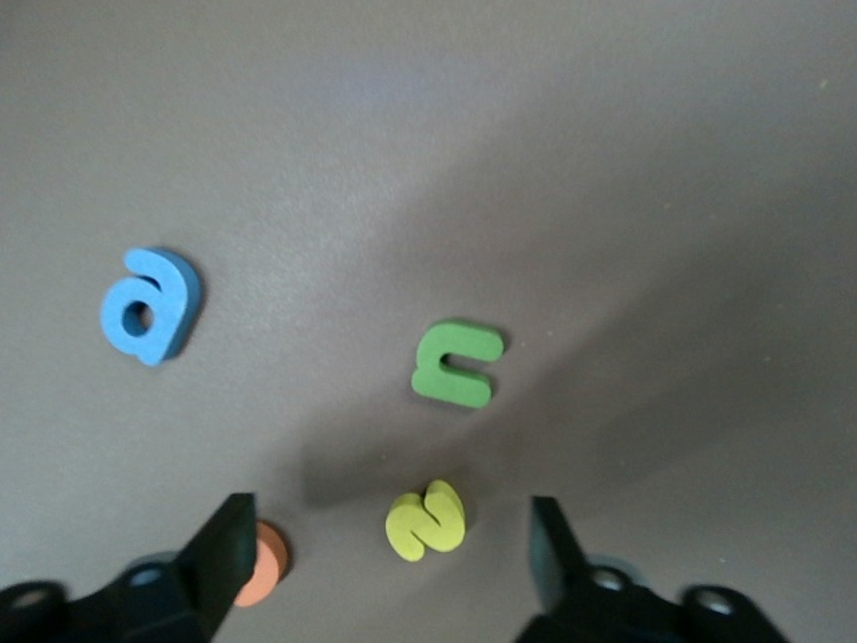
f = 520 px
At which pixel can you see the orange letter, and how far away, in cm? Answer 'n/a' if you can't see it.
(265, 565), 16.8 cm

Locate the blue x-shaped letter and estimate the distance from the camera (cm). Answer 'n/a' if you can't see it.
n/a

